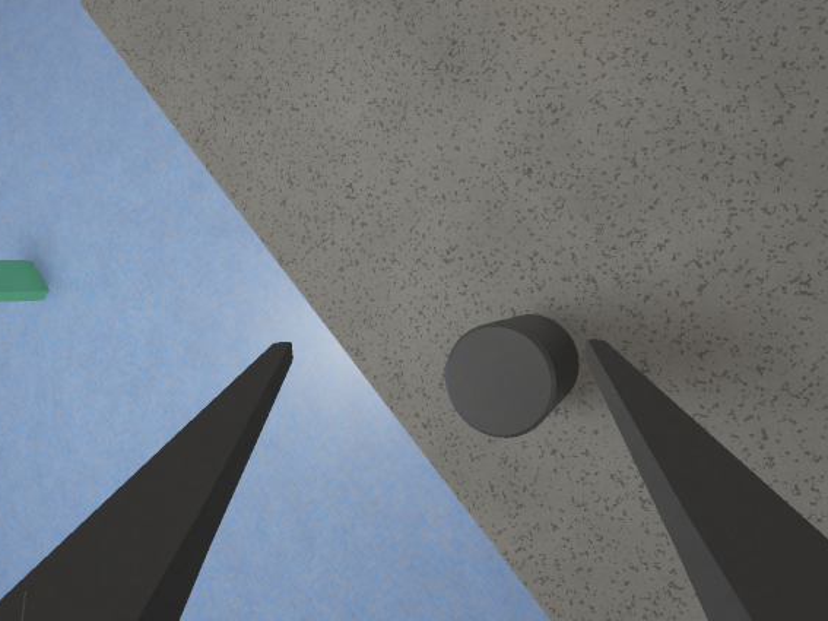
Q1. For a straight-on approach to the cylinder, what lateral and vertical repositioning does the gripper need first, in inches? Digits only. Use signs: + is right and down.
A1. (0.8, 0.7)

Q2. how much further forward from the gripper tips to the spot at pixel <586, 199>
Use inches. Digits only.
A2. 2.7

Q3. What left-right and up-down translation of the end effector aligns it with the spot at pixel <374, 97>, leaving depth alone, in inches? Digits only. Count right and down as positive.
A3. (-1.0, -2.0)

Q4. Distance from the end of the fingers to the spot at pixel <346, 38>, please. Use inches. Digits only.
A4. 6.0

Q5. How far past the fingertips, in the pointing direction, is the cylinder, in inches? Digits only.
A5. 0.7

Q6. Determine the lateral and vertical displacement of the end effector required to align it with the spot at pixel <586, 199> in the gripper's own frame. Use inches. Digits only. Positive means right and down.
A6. (2.0, -0.8)

